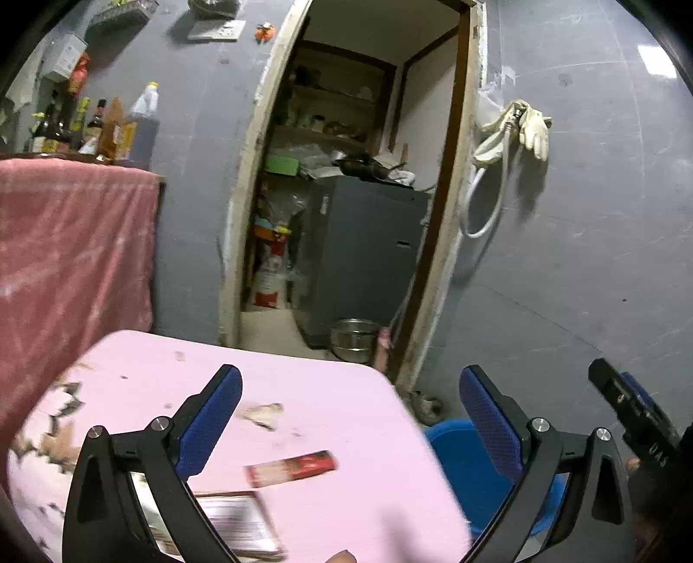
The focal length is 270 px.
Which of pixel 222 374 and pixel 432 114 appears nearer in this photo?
pixel 222 374

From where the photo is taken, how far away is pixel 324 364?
386 mm

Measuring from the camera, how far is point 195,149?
56.2cm

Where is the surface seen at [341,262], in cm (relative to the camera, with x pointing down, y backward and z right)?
(-13.3, -119.4, -3.2)

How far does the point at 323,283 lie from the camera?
1200 mm

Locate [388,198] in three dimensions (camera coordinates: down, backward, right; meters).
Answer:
(-0.436, -1.171, 0.186)

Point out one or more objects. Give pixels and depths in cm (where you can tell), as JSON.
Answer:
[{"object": "hose", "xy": [510, 130], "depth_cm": 62.5}, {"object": "blue tub", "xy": [459, 455], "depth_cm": 40.8}, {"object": "pink-draped stand", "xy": [74, 243]}, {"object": "flat printed packet", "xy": [243, 524]}, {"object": "torn scrap", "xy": [262, 414], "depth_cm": 26.0}, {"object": "pink table", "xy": [329, 407], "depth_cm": 29.6}]

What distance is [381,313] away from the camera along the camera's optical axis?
1347 mm

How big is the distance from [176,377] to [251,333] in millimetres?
1115

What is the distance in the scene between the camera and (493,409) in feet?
0.244

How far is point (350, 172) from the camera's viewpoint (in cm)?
130.4

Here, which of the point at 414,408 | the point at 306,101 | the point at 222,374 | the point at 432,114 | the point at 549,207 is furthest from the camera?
the point at 306,101

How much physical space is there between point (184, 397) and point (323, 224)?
102.7cm

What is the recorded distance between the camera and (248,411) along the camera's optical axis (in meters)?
0.258

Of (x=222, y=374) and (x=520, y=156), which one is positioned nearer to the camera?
(x=222, y=374)

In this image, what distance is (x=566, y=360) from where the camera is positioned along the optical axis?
52.0cm

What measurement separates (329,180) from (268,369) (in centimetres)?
101.9

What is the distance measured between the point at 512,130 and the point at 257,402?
3.207 feet
